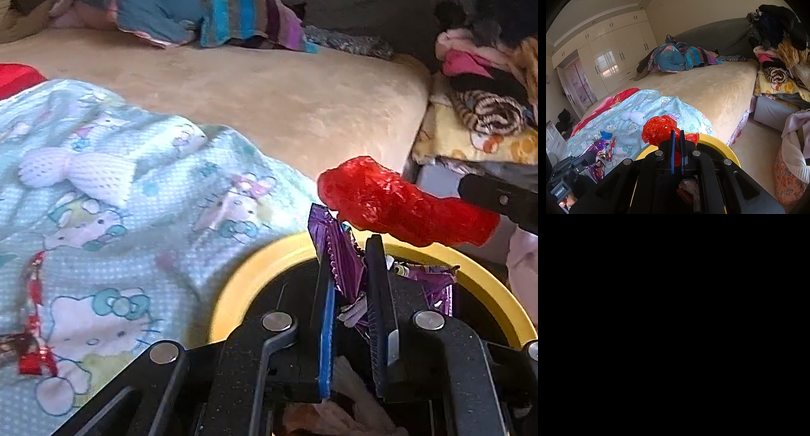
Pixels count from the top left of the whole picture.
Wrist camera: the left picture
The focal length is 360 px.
* **real distance the round yellow-rimmed black bin at (515, 310) to the blue cartoon-cat blanket at (123, 146):** 49.5 centimeters
* **the crinkled purple foil wrapper at (341, 263)/the spot at pixel (528, 385) farther from lens:** The crinkled purple foil wrapper at (341, 263)
* **3D distance between the crinkled purple foil wrapper at (341, 263) and the spot at pixel (113, 354):** 20.2 centimeters
* **camera range gap the blue cartoon-cat blanket at (123, 146) over the round yellow-rimmed black bin at (515, 310):** 18.4 centimeters
* **direct distance the spot at pixel (301, 98)–the spot at pixel (528, 385):** 75.4 centimeters
